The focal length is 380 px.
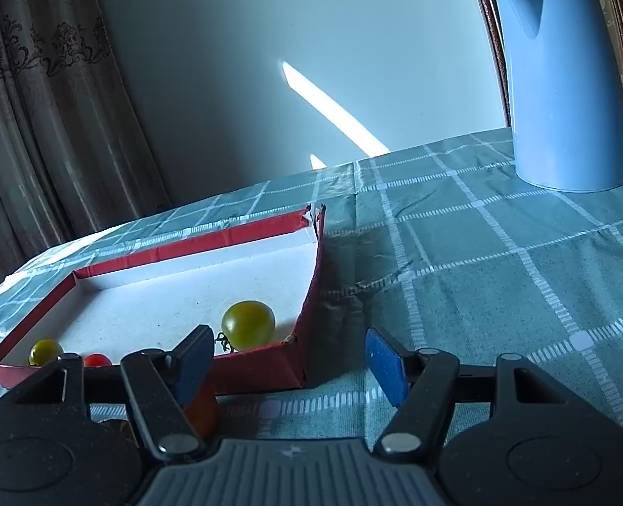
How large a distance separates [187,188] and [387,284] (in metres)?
1.232

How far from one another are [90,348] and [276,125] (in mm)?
973

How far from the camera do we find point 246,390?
0.689 feet

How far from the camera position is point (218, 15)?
99.4 cm

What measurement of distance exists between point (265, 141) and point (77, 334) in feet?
3.138

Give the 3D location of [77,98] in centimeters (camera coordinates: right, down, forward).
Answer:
(-80.6, -53.4, 105.2)

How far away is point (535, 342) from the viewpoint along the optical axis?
0.181 meters

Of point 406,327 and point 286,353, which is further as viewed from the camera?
point 406,327

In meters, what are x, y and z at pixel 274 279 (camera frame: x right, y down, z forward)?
(-0.032, 0.023, 0.329)

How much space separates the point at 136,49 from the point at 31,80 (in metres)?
0.427

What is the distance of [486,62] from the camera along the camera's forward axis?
2.666 ft

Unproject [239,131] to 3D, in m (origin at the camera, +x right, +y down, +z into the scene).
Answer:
(-0.235, -0.397, 1.183)

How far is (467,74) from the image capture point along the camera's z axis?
0.852 metres

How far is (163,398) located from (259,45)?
1154 mm

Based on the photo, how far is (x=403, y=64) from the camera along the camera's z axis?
0.909 metres

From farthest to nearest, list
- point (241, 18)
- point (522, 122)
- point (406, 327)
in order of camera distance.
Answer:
point (241, 18), point (522, 122), point (406, 327)

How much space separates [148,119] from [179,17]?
1.323ft

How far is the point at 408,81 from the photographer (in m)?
0.929

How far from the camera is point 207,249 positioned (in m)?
0.383

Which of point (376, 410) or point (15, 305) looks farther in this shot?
point (15, 305)

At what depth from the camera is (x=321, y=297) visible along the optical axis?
0.937 feet

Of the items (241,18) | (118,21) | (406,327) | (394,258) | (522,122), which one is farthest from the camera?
(118,21)

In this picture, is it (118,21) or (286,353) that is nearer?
(286,353)
